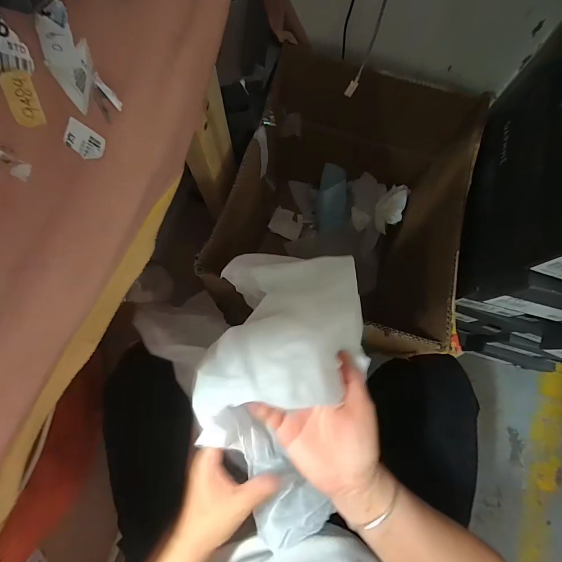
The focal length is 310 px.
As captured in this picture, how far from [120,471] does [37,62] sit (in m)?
0.448

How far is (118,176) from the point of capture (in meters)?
0.227

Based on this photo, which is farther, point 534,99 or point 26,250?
point 534,99

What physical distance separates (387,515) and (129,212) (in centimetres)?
33.8

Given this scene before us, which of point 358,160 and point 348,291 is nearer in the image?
point 348,291

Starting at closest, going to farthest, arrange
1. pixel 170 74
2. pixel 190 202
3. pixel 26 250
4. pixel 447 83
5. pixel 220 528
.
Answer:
pixel 26 250 → pixel 170 74 → pixel 220 528 → pixel 447 83 → pixel 190 202

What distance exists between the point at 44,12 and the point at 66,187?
88 mm

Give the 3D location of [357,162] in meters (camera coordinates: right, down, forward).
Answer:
(0.183, -0.283, 0.744)

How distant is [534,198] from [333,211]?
444 millimetres

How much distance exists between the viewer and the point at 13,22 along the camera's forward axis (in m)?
0.144

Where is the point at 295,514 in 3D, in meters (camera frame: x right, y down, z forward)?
(0.015, 0.243, 0.324)

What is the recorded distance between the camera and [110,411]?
42.6cm

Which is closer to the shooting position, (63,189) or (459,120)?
(63,189)

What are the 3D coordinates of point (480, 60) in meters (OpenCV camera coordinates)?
(0.305, -0.337, 0.476)

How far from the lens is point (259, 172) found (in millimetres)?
499

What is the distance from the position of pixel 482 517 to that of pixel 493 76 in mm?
889

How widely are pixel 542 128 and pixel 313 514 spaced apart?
20.38 inches

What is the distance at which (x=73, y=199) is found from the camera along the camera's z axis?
0.205 metres

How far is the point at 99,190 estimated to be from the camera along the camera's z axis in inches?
8.62

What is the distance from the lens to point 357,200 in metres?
0.761

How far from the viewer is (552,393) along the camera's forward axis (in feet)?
2.387

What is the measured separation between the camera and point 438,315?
415 millimetres

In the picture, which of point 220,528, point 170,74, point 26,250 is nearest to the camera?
point 26,250
